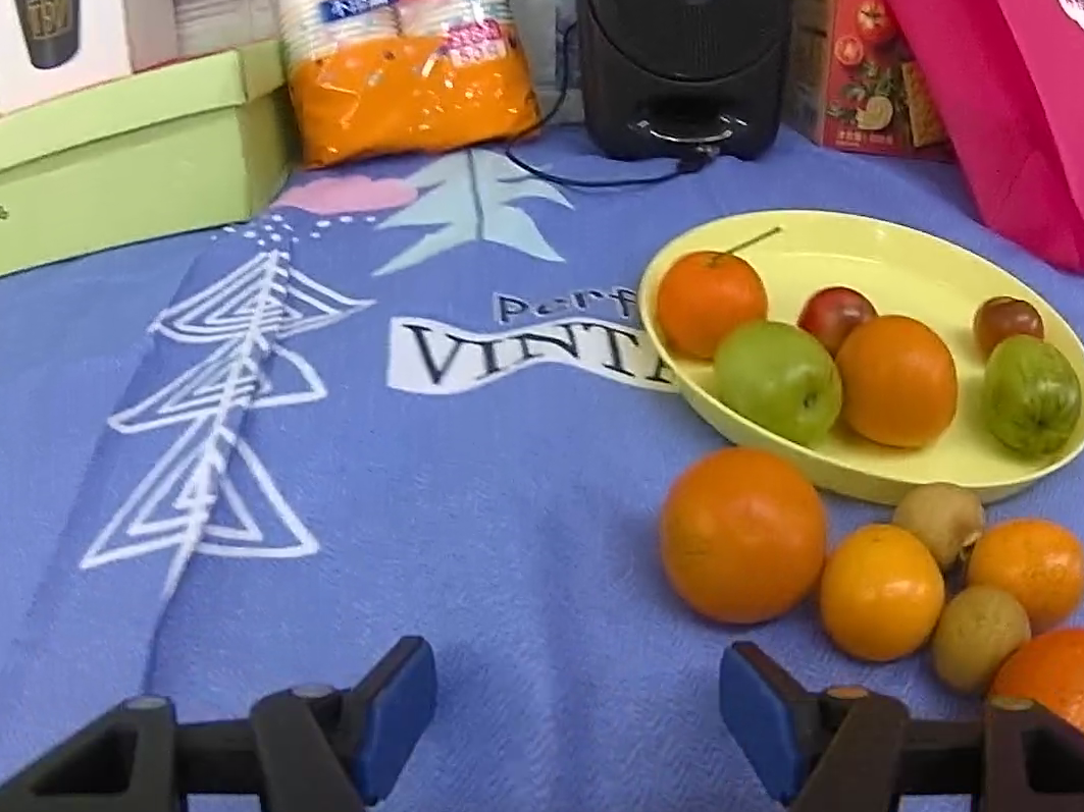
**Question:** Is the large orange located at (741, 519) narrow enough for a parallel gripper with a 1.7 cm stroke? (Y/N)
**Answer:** N.

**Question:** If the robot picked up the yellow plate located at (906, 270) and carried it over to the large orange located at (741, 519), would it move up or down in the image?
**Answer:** Down.

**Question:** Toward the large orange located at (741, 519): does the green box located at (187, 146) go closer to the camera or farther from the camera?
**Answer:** Closer.

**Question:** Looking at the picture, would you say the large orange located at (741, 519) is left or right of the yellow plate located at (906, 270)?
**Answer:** Left.

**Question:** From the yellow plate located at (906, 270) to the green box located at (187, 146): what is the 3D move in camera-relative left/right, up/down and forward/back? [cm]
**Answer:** Left by 37.1 cm, then up by 7.9 cm, then forward by 1.2 cm.

